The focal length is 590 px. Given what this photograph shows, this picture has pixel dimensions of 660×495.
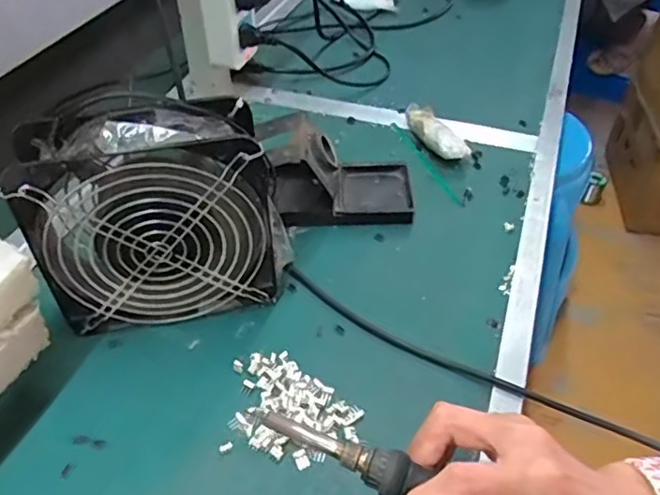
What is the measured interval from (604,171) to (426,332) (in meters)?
1.553

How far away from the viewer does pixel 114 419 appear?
14.94 inches

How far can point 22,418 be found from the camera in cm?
38.3

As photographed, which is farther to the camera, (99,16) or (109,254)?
(99,16)

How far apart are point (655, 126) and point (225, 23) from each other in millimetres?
1314

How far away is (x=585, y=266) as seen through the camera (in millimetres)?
1528

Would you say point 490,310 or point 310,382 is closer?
point 310,382

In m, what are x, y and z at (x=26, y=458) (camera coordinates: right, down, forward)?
(-0.185, 0.129, 0.363)

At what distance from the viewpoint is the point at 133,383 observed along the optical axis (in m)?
0.401

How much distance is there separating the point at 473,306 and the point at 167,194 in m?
0.238

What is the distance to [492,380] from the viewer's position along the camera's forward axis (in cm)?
39.4

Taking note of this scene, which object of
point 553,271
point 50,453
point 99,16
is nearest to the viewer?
point 50,453

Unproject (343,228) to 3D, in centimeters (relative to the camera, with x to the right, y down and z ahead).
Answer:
(1.2, -1.6, 50.6)

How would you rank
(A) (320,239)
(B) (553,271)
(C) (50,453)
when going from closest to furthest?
1. (C) (50,453)
2. (A) (320,239)
3. (B) (553,271)

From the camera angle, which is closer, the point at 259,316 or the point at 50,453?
the point at 50,453

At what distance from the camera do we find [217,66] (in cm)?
64.7

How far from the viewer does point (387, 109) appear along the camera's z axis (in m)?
0.645

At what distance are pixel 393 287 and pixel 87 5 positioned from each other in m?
0.391

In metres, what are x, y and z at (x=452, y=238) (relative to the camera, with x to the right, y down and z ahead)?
(0.103, -0.007, 0.500)

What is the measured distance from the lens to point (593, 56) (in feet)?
6.380

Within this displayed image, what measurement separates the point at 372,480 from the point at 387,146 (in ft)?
1.266

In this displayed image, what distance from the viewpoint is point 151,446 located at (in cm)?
36.8

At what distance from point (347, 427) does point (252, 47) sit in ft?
1.416
